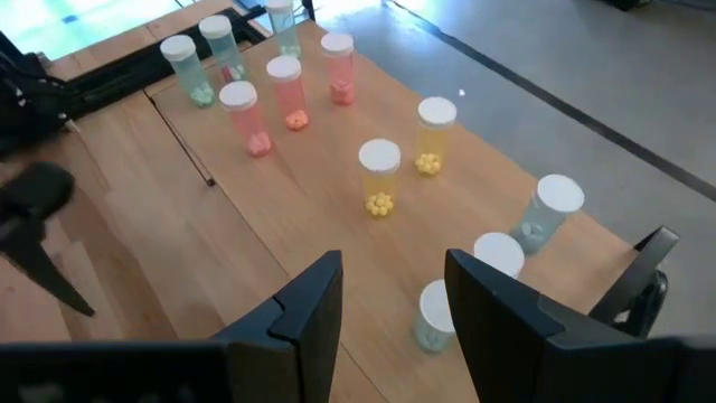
### A caption banner slides in from one edge of the photo. From which edge, bottom or top, must it come to cover the white cap at x=498, y=250 before the pink-filled bottle at x=237, y=94?
Bottom

### Which way, right or left, should the view swing so the shot moves off the pink-filled bottle at x=237, y=94 and onto the white cap at x=498, y=250?
Right

### If the pink-filled bottle at x=237, y=94 and the white cap at x=498, y=250 swapped places, on which side of the pink-filled bottle at x=237, y=94 would the white cap at x=498, y=250 then be in the image, left or right?
Left

